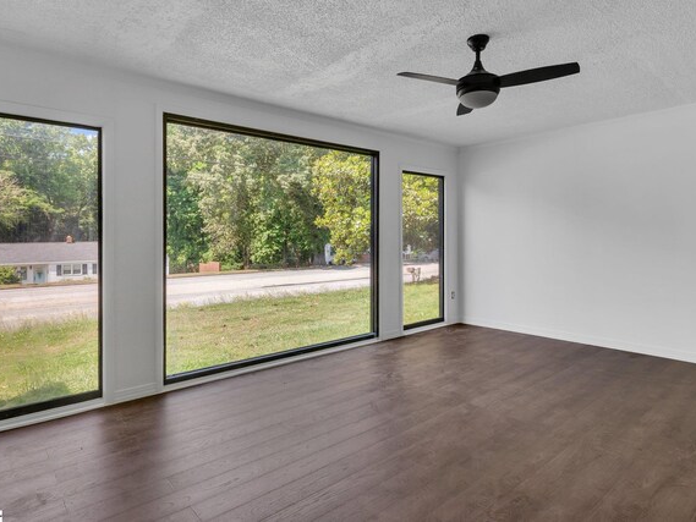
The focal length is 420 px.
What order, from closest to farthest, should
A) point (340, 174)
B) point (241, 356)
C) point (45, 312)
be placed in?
1. point (45, 312)
2. point (241, 356)
3. point (340, 174)

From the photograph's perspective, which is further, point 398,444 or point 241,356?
point 241,356

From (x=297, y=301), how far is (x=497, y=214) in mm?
3173

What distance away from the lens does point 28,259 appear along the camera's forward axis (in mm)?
3184

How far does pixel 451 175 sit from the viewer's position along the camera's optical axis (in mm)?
6345

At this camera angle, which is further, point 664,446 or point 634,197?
point 634,197

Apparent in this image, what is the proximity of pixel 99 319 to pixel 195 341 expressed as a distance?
85cm

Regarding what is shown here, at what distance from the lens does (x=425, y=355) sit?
15.5 feet

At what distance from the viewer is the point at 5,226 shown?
3.08 m

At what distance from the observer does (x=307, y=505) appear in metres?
2.12

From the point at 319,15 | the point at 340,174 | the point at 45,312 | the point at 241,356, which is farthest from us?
the point at 340,174

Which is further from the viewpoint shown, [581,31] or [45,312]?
[45,312]

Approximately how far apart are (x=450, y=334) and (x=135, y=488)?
4297mm

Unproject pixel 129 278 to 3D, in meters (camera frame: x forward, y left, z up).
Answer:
(3.51, 1.80, -0.14)

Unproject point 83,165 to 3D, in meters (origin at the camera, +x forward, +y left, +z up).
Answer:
(3.36, 2.08, 0.75)

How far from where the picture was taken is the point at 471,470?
7.89 ft

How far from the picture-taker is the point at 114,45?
9.74ft

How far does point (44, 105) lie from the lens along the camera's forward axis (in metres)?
3.12

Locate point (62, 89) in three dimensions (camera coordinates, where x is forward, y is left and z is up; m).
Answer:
(3.19, 2.12, 1.28)

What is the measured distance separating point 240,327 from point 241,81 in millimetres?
2347

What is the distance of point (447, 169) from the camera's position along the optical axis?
626cm

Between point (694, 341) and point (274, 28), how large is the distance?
501 centimetres

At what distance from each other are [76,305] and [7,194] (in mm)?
924
